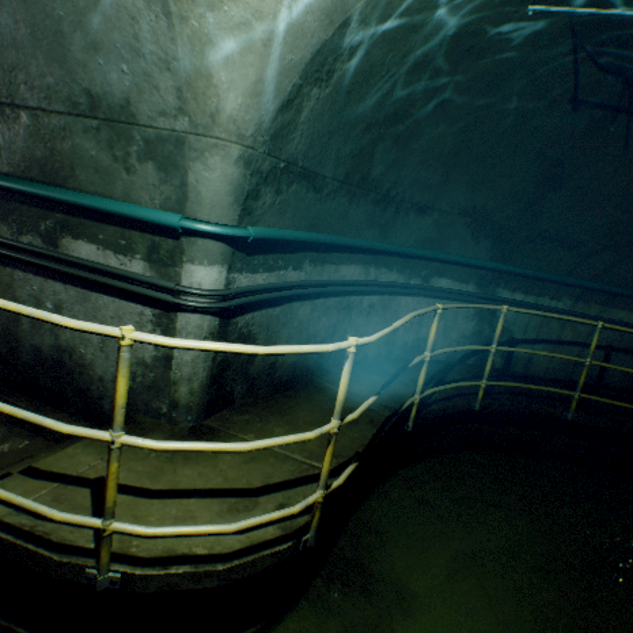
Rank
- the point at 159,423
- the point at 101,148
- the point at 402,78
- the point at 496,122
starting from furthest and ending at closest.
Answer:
the point at 496,122, the point at 402,78, the point at 159,423, the point at 101,148

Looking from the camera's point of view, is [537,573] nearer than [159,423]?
No

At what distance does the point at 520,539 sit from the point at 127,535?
12.9ft

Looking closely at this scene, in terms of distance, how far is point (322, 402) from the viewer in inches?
179

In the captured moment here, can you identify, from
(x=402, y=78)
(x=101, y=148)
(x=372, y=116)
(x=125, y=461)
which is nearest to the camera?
(x=125, y=461)

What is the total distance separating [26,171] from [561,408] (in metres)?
6.48

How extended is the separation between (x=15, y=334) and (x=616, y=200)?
7426mm

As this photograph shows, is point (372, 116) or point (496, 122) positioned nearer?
point (372, 116)

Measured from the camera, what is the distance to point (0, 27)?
321 centimetres

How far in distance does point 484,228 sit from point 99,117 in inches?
201

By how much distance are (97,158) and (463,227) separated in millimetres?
4753

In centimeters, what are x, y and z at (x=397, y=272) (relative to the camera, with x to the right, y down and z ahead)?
(114, -62, 603)

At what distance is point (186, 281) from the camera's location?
10.9ft

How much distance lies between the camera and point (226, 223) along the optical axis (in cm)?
326

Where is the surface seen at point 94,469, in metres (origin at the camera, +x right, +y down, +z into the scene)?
(-1.44, 1.00, 2.94)

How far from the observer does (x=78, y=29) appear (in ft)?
9.67

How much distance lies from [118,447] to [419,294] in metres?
4.90

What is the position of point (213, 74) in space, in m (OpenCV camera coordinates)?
(-0.64, -1.54, 2.76)

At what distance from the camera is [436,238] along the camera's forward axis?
6137 millimetres

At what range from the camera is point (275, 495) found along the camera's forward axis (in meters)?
2.99

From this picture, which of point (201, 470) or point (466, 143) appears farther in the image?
point (466, 143)

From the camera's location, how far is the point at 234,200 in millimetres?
3234

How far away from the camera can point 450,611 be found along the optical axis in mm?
3498
